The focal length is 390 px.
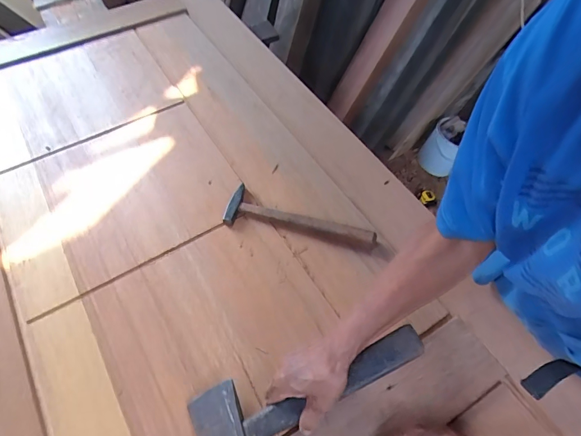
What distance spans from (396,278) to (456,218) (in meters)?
0.10

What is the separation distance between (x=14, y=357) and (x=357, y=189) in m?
0.65

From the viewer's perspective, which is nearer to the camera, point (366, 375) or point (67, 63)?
point (366, 375)

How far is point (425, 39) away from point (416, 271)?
1117mm

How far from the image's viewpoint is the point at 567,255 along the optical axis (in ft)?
0.97

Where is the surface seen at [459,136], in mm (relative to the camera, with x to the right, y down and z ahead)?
(708, -343, 1615)

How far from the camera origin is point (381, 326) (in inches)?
18.87

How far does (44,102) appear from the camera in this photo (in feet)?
2.85

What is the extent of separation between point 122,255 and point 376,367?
46.7cm

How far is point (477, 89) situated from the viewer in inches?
66.11

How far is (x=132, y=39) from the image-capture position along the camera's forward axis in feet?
3.17

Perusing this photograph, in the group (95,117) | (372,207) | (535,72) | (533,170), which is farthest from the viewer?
(95,117)

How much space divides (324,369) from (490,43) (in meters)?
1.54

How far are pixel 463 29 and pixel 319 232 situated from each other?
3.684 ft

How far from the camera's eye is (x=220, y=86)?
931 millimetres

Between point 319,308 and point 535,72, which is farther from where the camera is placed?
point 319,308

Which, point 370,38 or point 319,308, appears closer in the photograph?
point 319,308

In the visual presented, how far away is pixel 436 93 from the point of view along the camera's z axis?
5.141 ft

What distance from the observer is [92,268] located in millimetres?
674

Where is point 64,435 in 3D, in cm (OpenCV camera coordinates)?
(-31.4, 30.3, 53.7)

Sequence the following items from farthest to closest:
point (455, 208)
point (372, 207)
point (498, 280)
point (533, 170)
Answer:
point (372, 207) → point (498, 280) → point (455, 208) → point (533, 170)

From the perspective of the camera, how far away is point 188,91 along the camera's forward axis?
904 mm

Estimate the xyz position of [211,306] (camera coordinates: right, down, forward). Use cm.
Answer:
(-13.2, 14.8, 64.6)
